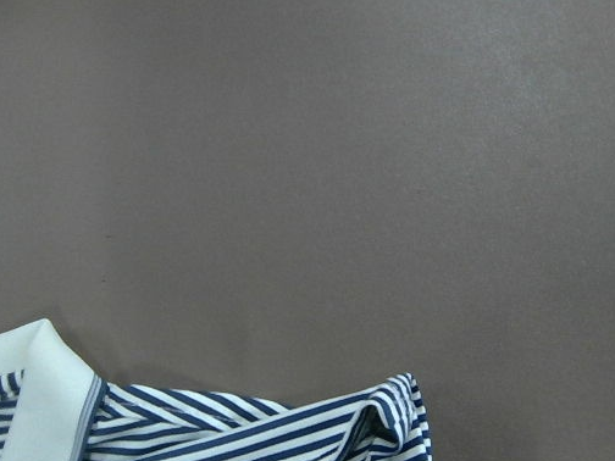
pixel (x=158, y=94) depth value (cm)	27.8
pixel (x=581, y=76) range from camera (cm)	23.5
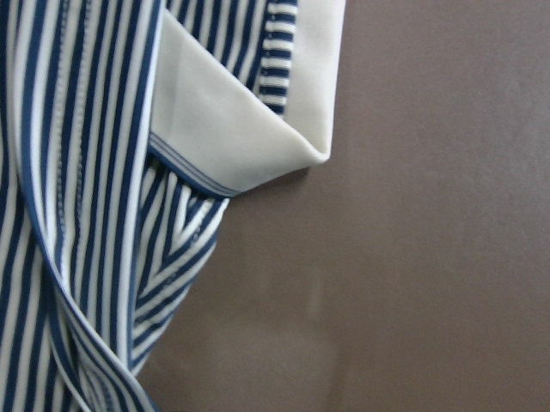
pixel (x=73, y=232) depth value (cm)	13.9
pixel (x=198, y=153) range from camera (cm)	14.1
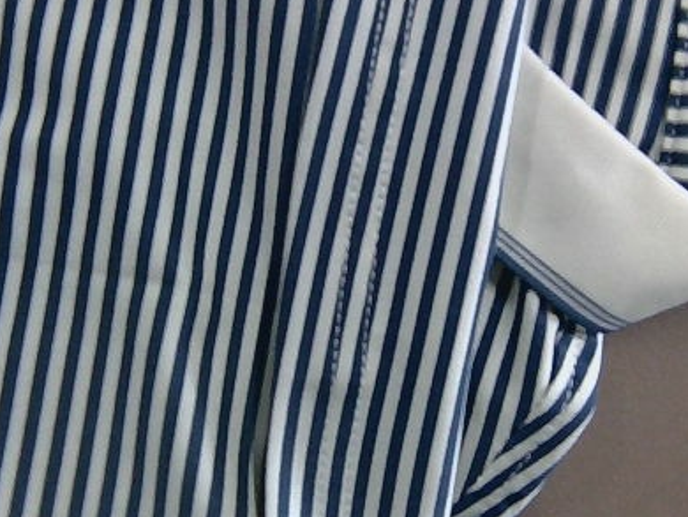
pixel (x=367, y=496) depth value (cm)	17.7
pixel (x=210, y=404) range from camera (cm)	17.9
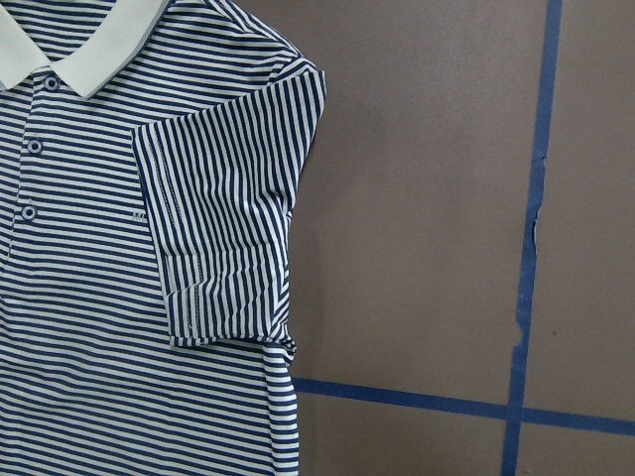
pixel (x=513, y=320) depth value (cm)	31.5
pixel (x=374, y=150) range from camera (cm)	33.0
